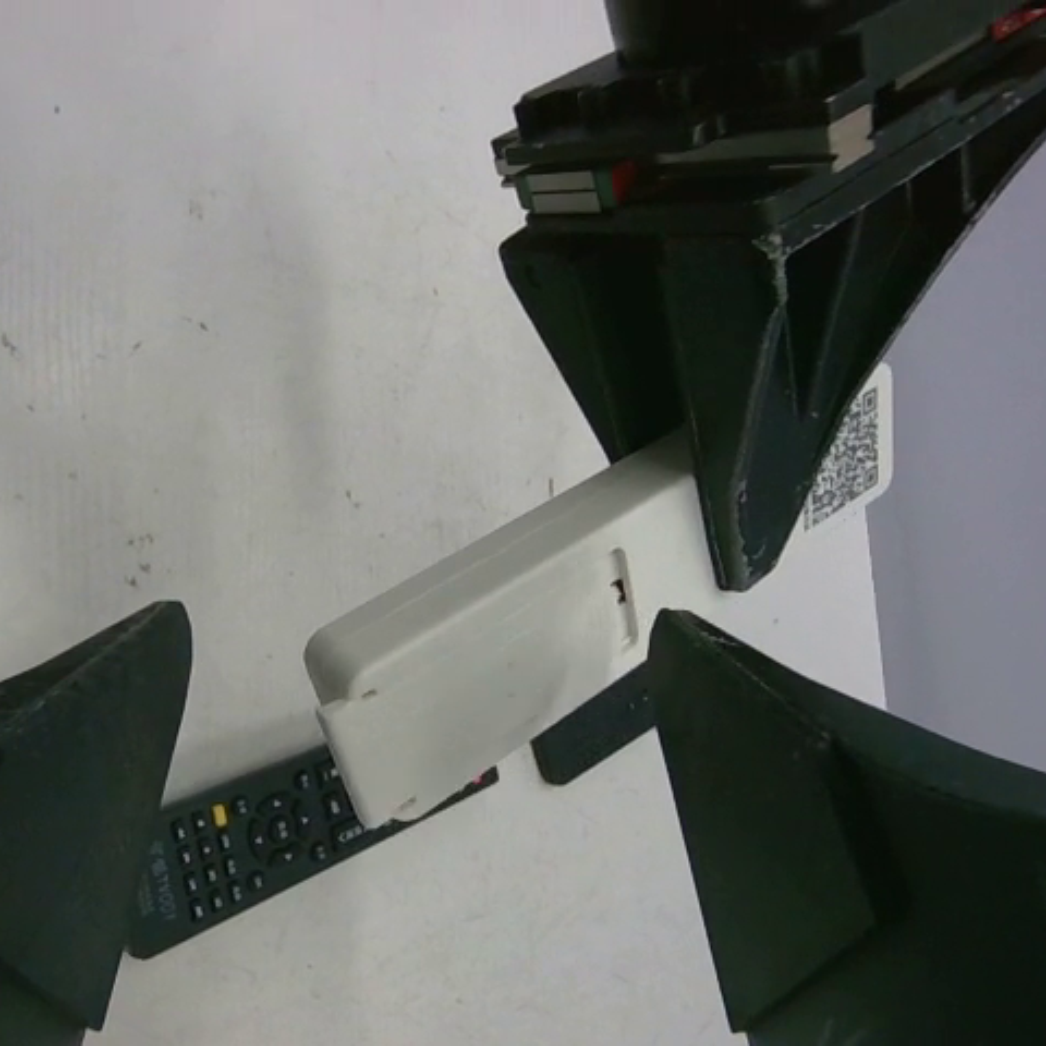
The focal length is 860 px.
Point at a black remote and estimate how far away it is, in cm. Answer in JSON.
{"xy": [260, 833], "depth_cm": 32.5}
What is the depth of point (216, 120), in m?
0.386
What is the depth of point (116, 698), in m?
0.114
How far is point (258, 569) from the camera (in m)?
0.367
